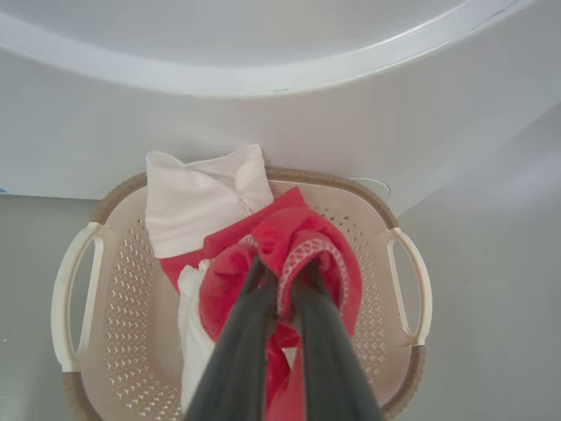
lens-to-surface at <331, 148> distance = 265 mm
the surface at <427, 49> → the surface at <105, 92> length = 219 mm
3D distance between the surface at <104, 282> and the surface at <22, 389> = 162 mm
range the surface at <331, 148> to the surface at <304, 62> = 89 mm
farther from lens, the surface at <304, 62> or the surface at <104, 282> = the surface at <104, 282>
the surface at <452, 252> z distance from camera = 473 mm
